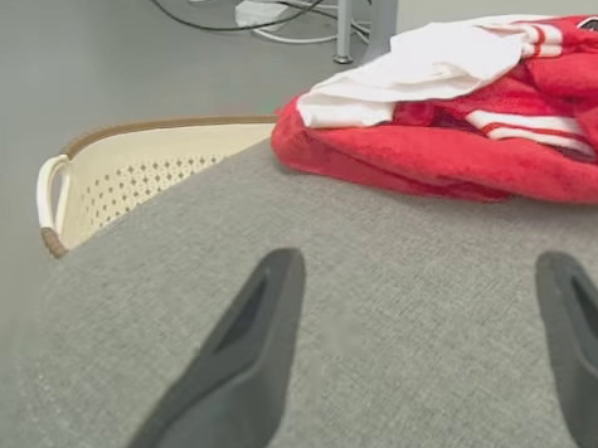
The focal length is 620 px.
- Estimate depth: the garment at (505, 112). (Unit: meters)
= 0.251
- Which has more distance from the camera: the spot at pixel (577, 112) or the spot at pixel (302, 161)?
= spot at pixel (302, 161)
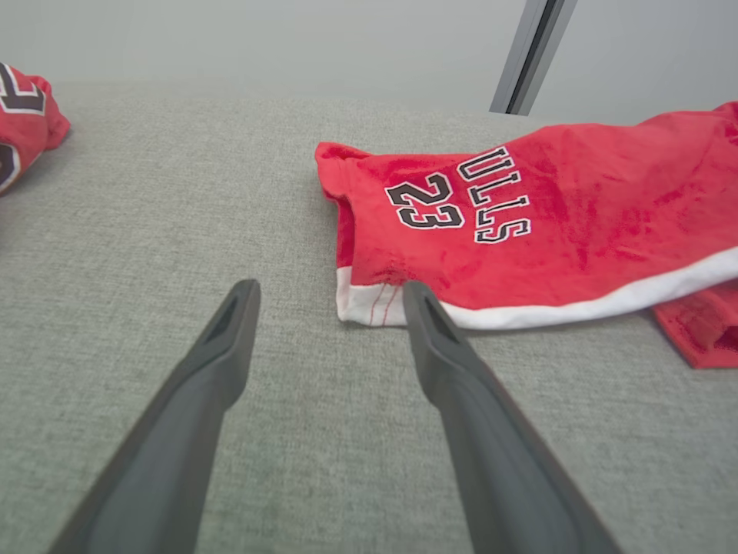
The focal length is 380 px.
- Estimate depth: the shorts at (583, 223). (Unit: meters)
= 0.171
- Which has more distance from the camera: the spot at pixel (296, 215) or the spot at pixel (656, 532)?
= spot at pixel (296, 215)
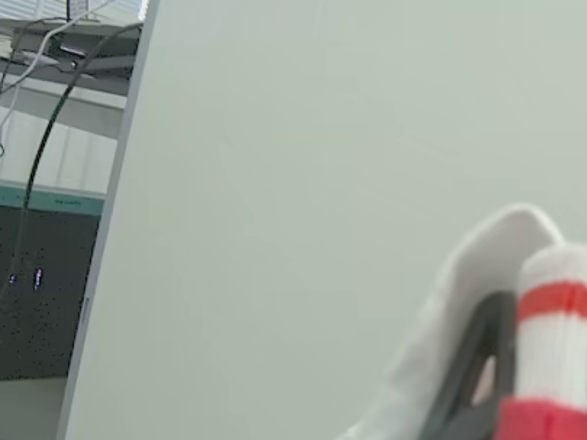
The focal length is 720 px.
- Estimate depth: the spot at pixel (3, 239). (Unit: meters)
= 1.769
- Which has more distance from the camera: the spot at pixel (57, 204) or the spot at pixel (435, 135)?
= spot at pixel (57, 204)
